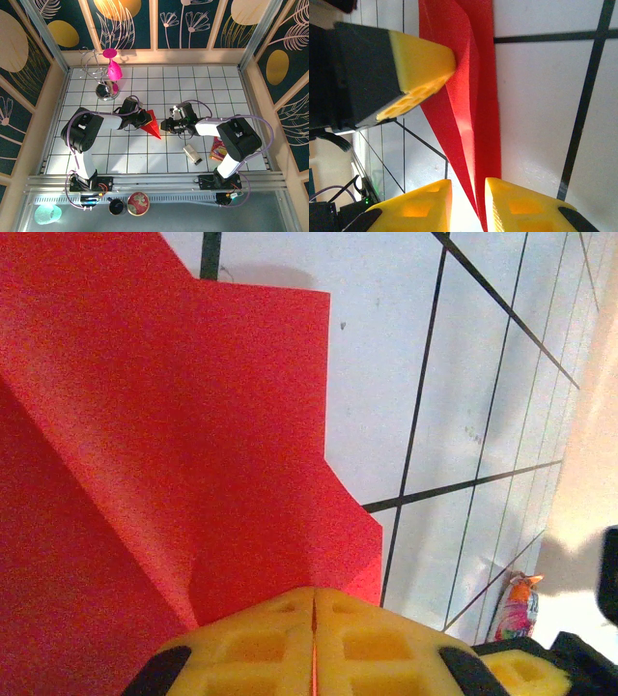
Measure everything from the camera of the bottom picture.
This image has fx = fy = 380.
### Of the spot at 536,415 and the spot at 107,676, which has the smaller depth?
spot at 107,676

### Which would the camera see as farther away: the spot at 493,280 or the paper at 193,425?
spot at 493,280

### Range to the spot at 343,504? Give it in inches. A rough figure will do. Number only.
5

